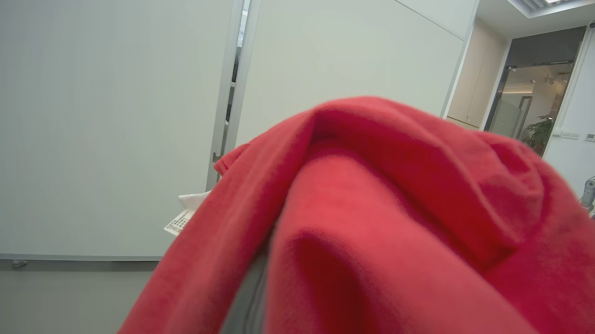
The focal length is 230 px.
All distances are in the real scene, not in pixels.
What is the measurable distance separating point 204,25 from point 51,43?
429mm

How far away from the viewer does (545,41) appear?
9.529 feet

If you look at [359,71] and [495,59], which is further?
[495,59]

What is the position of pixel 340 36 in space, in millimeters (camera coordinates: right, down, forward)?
(170, -510, 885)

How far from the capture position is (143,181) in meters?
0.78

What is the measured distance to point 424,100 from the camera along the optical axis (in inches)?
43.31

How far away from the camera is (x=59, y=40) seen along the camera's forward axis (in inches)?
23.87

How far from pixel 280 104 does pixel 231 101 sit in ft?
0.60

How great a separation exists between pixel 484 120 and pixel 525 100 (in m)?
0.58

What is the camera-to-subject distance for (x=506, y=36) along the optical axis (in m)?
3.16

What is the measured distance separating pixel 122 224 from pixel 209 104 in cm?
52.4

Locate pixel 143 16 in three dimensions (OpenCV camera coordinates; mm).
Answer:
(-461, -454, 663)

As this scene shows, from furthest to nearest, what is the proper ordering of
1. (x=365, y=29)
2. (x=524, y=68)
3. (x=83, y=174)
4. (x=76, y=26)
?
(x=524, y=68), (x=365, y=29), (x=83, y=174), (x=76, y=26)

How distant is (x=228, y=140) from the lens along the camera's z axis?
0.84m

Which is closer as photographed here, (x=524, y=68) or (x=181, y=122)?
(x=181, y=122)

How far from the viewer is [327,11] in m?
0.84

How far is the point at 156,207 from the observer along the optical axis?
0.81m

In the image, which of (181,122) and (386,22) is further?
(386,22)

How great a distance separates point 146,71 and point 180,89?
4.23 inches

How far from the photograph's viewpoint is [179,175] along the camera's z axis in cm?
81.4

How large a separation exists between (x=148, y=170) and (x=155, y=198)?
10.3 centimetres

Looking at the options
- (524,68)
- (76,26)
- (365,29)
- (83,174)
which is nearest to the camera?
(76,26)

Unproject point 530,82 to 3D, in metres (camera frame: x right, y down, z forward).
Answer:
(3.397, -1.223, 3.140)
